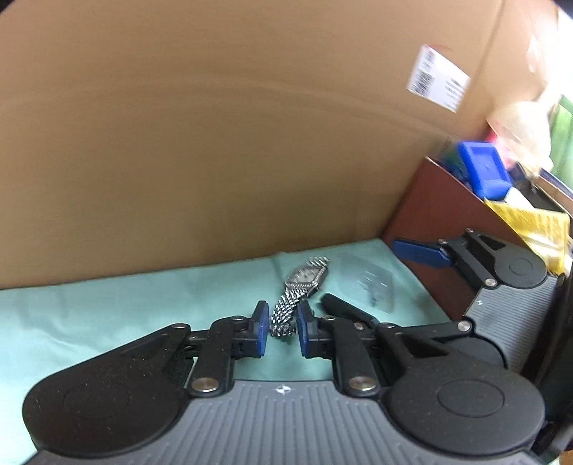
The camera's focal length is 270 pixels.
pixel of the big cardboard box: 215,125
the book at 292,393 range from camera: book not found
